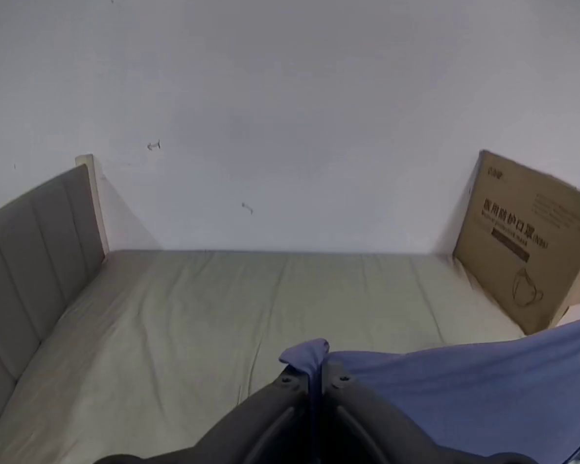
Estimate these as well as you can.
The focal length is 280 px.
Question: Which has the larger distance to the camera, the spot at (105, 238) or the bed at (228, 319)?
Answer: the spot at (105, 238)

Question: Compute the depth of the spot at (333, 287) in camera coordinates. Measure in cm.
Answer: 87.1 centimetres

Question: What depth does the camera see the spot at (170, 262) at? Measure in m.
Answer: 0.942 metres

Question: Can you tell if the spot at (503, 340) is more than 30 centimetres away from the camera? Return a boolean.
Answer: true

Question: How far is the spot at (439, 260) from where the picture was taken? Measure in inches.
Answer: 42.7 inches

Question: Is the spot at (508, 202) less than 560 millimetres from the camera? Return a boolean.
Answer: false

